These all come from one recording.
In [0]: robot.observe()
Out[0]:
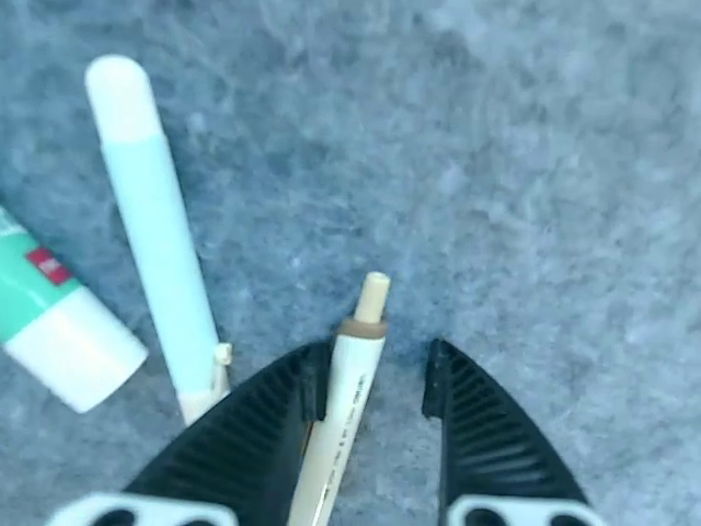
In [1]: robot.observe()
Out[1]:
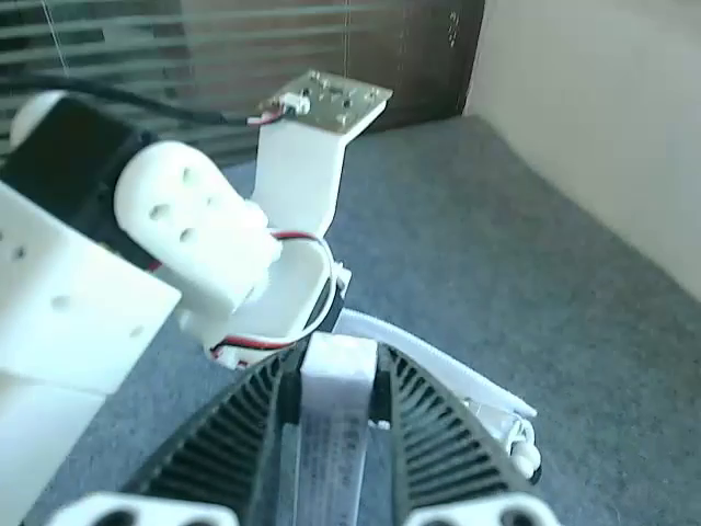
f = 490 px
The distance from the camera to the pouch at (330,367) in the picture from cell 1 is 11.5 cm.
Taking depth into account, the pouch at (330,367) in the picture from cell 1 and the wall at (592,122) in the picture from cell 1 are 57.9 cm apart.
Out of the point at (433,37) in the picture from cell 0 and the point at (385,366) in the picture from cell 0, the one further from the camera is the point at (385,366) in the picture from cell 0.
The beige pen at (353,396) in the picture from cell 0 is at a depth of 12.1 cm.
